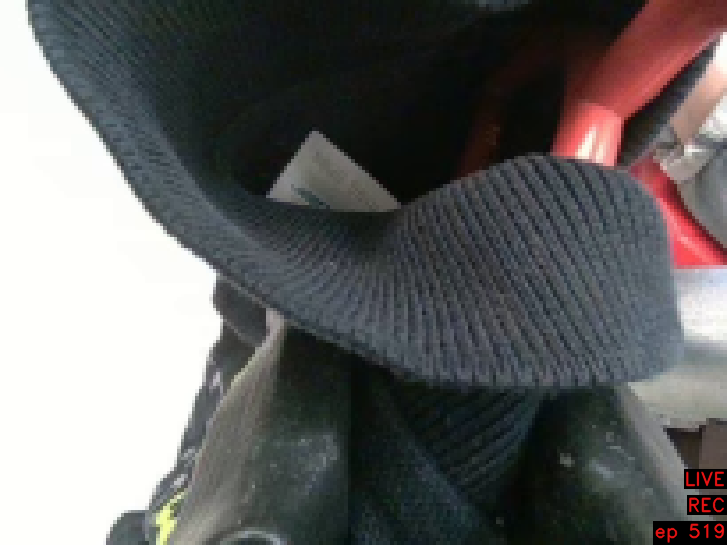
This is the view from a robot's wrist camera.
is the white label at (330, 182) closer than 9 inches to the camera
Yes.
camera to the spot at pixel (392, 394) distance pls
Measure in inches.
The scene depth at the spot at pixel (392, 394) is 2.5 inches.
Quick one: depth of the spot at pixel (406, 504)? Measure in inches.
The spot at pixel (406, 504) sits 2.4 inches from the camera.
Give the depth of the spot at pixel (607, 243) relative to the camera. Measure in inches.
From the viewpoint of this photo, the spot at pixel (607, 243) is 2.2 inches away.
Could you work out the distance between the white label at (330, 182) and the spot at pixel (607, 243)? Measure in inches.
Taking depth into account, the white label at (330, 182) and the spot at pixel (607, 243) are 2.2 inches apart.
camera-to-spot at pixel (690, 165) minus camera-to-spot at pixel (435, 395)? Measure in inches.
Behind the spot at pixel (435, 395), at a greater camera distance, sits the spot at pixel (690, 165), by 20.1 inches.
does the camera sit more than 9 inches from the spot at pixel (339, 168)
No.
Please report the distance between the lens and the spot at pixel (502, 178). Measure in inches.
The spot at pixel (502, 178) sits 2.4 inches from the camera.
